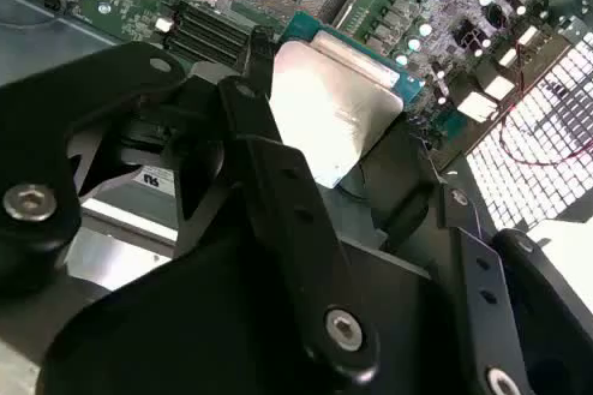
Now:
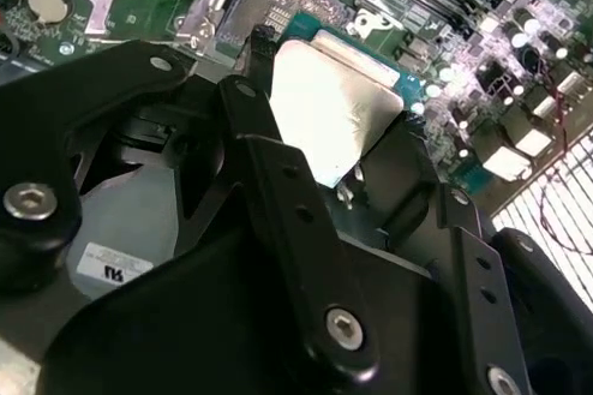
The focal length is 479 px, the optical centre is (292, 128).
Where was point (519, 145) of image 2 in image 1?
[487, 90]
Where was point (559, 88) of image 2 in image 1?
[520, 41]
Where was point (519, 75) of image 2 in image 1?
[486, 30]
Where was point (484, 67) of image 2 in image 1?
[458, 25]
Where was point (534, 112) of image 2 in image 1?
[501, 63]
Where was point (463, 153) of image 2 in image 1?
[442, 100]
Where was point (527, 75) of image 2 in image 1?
[493, 30]
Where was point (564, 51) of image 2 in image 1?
[523, 8]
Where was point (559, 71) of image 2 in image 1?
[520, 27]
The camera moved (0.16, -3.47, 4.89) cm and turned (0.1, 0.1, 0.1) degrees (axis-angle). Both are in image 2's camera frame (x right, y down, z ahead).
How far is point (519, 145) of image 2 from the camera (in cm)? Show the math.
Same point in image 1: (487, 90)
Lens distortion: small
Without the rotation = (487, 90) rotated by (-0.1, -0.1, -0.1) degrees = (486, 91)
Parallax in y = 91 - 145 = -54 px
Pixels from centre = 91 - 128 = -37 px
Depth = (focal length * move down - pixels from centre * move ahead) / parallax = (479 * (-3.47) - (-37) * 4.89) / (-54) = (-1662.13 - (-180.93)) / (-54) = -1481.2 / (-54) = 27.4 cm
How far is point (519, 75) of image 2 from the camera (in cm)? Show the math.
Same point in image 1: (486, 30)
Lens distortion: small
Without the rotation = (486, 30) rotated by (-0.1, -0.1, -0.1) degrees = (485, 31)
Parallax in y = 31 - 75 = -44 px
Pixels from centre = 31 - 128 = -97 px
Depth = (focal length * move down - pixels from centre * move ahead) / parallax = (479 * (-3.47) - (-97) * 4.89) / (-44) = (-1662.13 - (-474.33)) / (-44) = -1187.8 / (-44) = 27.0 cm
